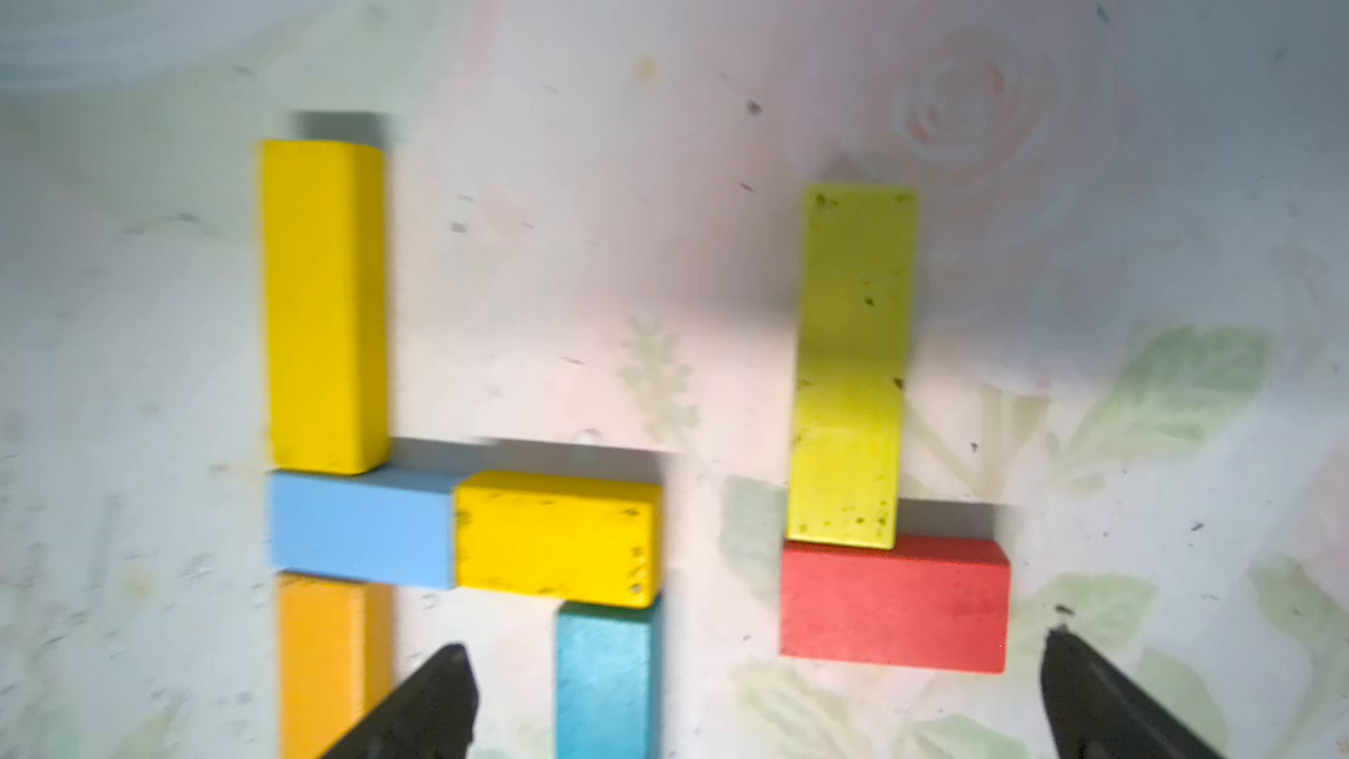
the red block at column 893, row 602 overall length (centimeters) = 5.9
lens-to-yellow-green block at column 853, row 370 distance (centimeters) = 15.0
